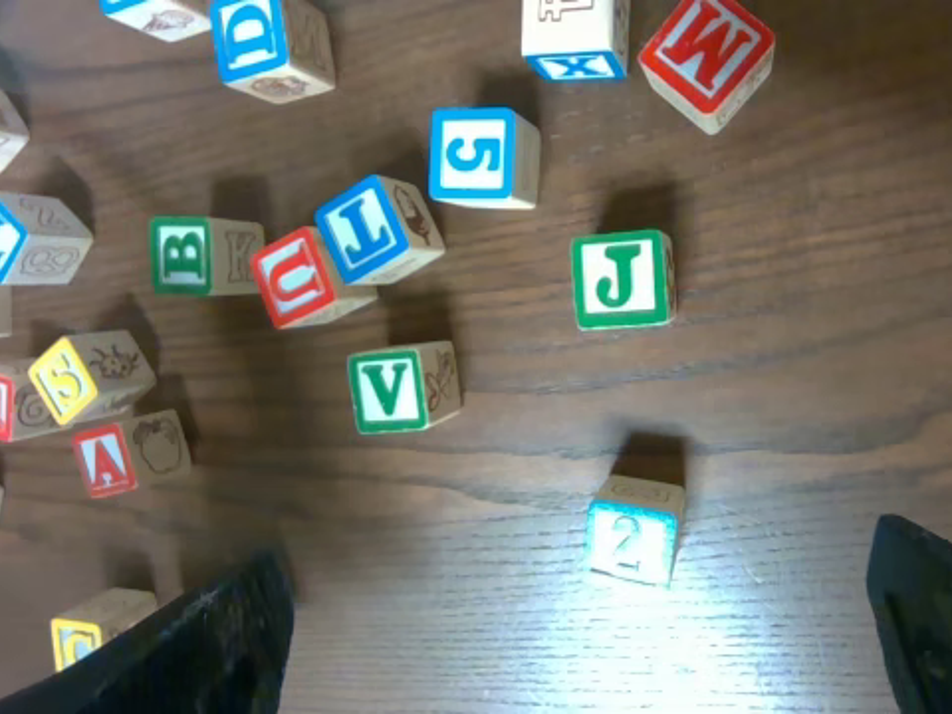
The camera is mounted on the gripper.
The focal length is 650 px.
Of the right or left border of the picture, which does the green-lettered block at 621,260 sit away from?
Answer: left
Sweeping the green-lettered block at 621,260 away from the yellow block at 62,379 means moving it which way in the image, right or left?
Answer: right
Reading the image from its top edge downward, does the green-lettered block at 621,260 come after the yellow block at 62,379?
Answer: no
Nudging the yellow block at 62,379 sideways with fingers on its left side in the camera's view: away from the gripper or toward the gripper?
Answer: toward the gripper
